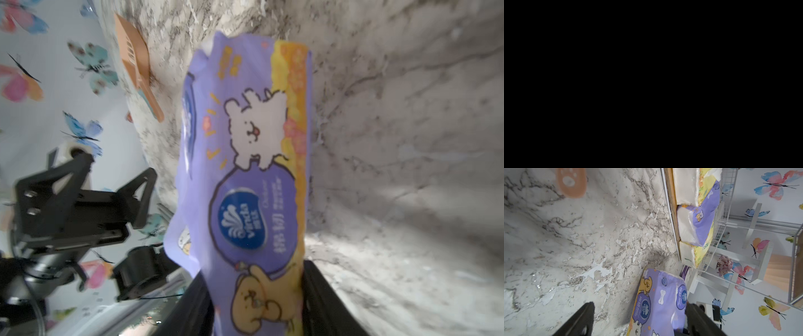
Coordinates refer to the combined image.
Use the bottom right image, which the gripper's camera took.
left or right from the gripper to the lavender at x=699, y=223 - Right
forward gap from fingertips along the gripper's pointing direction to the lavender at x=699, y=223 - 18 centimeters
